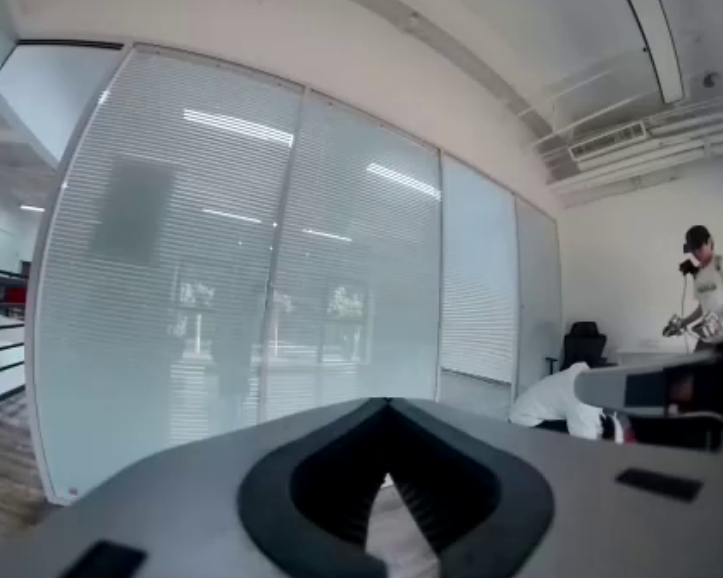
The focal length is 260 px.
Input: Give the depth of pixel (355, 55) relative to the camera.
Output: approx. 61 in
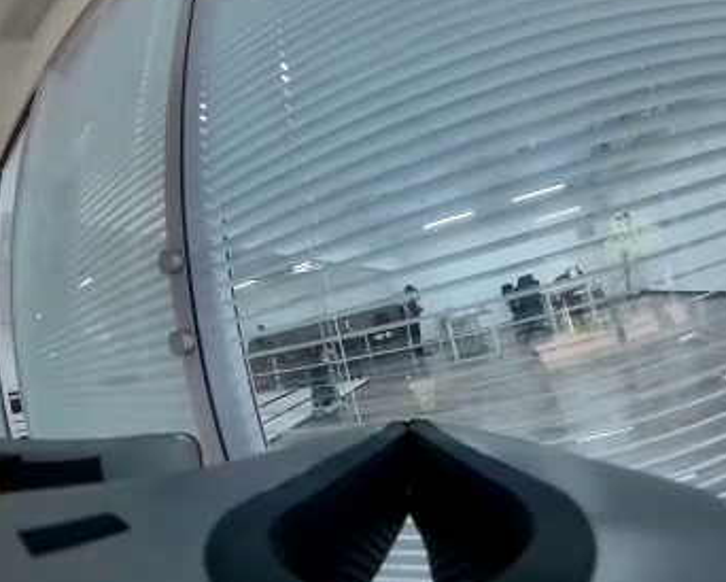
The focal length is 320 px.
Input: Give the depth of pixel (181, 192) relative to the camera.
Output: approx. 15 in
